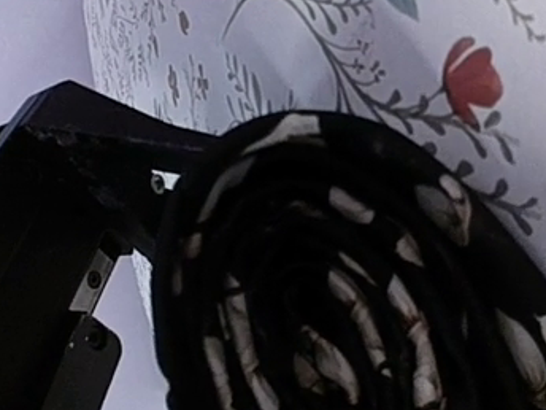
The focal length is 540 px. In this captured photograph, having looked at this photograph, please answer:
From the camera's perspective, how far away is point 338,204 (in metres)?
0.084

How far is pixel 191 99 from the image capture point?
20.2cm

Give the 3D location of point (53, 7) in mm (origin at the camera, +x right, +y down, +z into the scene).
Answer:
(-273, -236, 597)

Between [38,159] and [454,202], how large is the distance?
0.116m

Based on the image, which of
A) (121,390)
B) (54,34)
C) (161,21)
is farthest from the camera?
(121,390)

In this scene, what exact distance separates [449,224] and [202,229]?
3.8 centimetres

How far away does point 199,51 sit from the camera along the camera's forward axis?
0.588ft

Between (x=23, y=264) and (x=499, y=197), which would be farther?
(x=23, y=264)

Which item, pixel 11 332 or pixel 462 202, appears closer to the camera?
pixel 462 202

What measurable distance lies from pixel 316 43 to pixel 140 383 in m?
0.713

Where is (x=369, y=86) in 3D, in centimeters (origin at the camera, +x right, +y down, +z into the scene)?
(1.6, -2.1, 9.2)

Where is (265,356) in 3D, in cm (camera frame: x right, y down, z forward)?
(-0.1, 2.5, 8.6)

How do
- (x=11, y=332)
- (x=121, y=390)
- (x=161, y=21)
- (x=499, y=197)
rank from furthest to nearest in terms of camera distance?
(x=121, y=390), (x=161, y=21), (x=11, y=332), (x=499, y=197)

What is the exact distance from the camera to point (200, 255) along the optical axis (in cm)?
8.6

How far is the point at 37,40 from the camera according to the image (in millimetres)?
599

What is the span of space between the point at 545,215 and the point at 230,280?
0.163 feet

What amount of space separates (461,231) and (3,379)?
12.3 centimetres

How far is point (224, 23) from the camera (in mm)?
151

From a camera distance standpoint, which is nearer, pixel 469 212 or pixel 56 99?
pixel 469 212

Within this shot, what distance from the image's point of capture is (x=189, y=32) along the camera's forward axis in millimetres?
187

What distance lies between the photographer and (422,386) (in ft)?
0.228

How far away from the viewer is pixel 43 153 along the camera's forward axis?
14.0 cm

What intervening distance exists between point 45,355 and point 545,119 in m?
0.140
